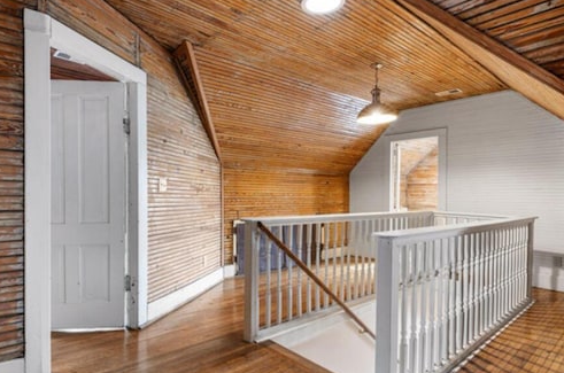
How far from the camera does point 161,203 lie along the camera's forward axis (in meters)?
3.26

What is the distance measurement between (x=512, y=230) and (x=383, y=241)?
2.19 m

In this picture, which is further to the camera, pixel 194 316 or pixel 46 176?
pixel 194 316

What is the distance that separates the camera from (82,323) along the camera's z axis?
2.78 meters

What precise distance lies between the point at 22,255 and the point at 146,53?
1957mm

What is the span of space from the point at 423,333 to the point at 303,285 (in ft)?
8.11

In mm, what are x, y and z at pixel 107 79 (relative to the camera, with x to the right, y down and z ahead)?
(-1540, -937, 2993)

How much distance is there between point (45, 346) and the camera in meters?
1.99

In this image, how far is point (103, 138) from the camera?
2.84 metres

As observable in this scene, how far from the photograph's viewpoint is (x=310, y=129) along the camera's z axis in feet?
16.7

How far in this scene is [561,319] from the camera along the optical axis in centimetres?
350

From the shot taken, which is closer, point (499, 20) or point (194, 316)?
point (499, 20)

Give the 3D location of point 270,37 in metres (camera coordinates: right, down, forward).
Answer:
(-0.11, -1.32, 3.16)

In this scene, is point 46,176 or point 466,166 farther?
point 466,166

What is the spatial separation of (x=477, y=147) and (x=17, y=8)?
5518 mm

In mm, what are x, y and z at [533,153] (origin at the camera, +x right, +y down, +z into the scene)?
(3222, -422, 4875)

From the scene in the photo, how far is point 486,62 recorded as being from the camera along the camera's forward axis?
3.40 m

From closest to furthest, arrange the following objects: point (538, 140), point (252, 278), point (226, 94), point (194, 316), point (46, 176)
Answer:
point (46, 176)
point (252, 278)
point (194, 316)
point (226, 94)
point (538, 140)

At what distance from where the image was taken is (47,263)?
6.59 feet

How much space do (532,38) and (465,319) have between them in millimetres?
1823

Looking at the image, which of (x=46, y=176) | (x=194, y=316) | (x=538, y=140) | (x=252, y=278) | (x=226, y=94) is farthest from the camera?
(x=538, y=140)

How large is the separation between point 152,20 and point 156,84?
56 centimetres

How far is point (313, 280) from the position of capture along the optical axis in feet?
10.6
